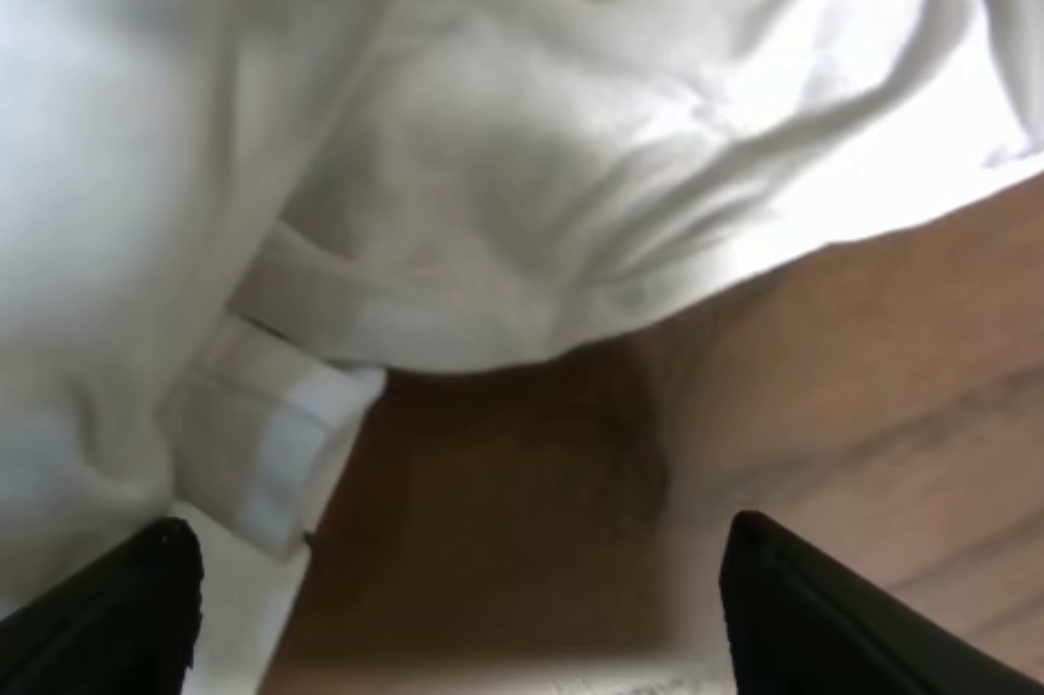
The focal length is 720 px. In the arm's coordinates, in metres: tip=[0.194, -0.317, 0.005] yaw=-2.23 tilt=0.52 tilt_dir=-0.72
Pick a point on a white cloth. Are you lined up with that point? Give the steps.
White cloth: pixel (445, 130)
Going straight down, the gripper lands at: (438, 524)
Gap right in the image ≈ 0.001 m
Gap up in the image ≈ 0.061 m
Image right, in the arm's axes = (cos(yaw), sin(yaw)) = (cos(-2.23), sin(-2.23)) = (-0.612, -0.790)
Image up, in the arm's axes = (-sin(yaw), cos(yaw)) = (0.790, -0.612)
Move = gap right × image right + gap up × image up = 0.001 × (-0.612, -0.790) + 0.061 × (0.790, -0.612) = (0.048, -0.038) m
Goal = tip + move = (0.194, -0.317) + (0.048, -0.038) = (0.242, -0.355) m
Distance to move = √(0.048² + (-0.038)²) = 0.061 m
Lined up (within 0.02 m)? 0.061 ≥ 0.02, so no
